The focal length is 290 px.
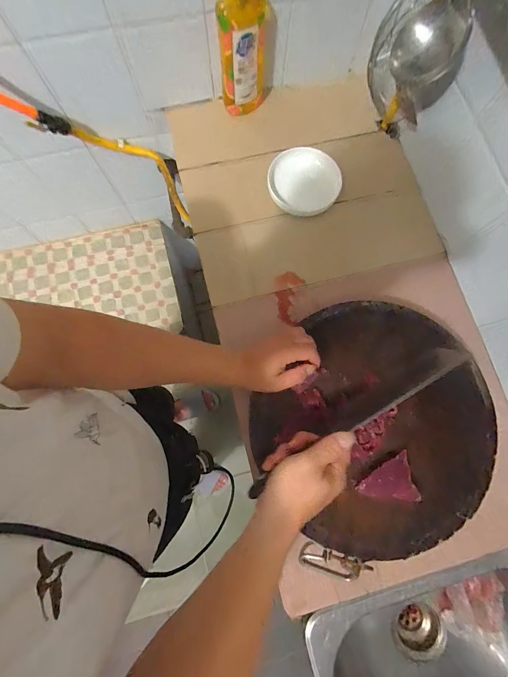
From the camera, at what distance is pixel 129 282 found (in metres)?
0.910

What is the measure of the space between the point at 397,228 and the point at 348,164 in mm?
239

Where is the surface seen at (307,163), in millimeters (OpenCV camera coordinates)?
(106, -346, 572)

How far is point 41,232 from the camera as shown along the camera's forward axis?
88.7 cm

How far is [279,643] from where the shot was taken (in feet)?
2.273

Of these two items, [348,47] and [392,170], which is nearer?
[348,47]

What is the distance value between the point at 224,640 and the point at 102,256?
97.3 centimetres

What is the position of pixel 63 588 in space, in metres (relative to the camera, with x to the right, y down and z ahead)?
(-0.140, 0.184, 0.214)

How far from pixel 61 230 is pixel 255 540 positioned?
1.017 m

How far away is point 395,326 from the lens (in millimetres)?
461

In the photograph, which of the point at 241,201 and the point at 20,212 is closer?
the point at 241,201

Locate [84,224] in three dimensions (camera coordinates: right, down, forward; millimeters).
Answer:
(-531, -356, 908)

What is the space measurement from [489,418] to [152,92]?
2.869 feet

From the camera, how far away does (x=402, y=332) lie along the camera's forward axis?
0.456m

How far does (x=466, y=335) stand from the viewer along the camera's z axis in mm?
524

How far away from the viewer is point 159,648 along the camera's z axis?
0.817 ft

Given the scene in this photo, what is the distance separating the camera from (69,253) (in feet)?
3.076

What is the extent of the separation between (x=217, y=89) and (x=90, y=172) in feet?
1.213

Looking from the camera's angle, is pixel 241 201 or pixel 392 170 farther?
pixel 392 170

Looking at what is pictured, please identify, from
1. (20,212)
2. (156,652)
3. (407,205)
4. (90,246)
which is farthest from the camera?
(90,246)

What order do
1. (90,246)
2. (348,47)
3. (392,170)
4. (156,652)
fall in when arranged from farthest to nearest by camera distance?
(90,246), (392,170), (348,47), (156,652)

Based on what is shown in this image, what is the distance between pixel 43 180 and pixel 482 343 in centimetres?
104.8

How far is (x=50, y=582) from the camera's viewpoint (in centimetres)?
20.8
